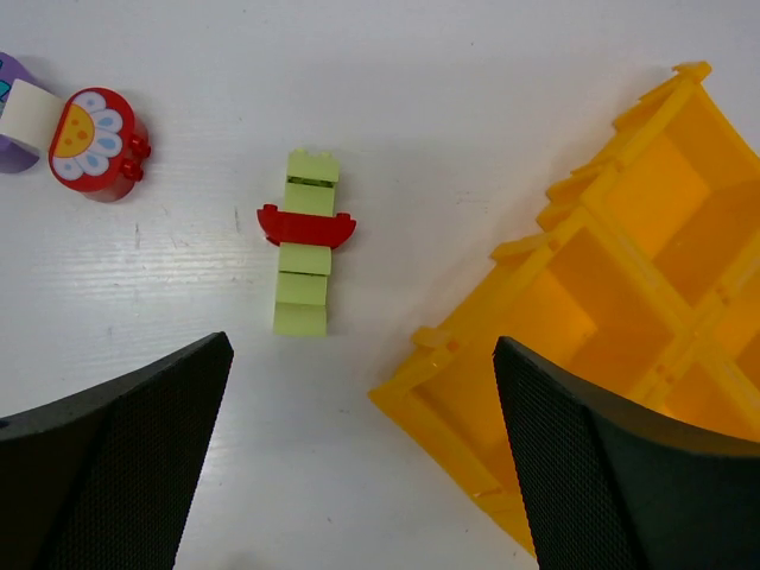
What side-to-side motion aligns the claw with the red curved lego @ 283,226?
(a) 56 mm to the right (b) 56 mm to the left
(b) 56 mm to the left
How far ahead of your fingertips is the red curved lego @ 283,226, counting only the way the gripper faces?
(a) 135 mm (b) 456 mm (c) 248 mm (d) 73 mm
(a) 135 mm
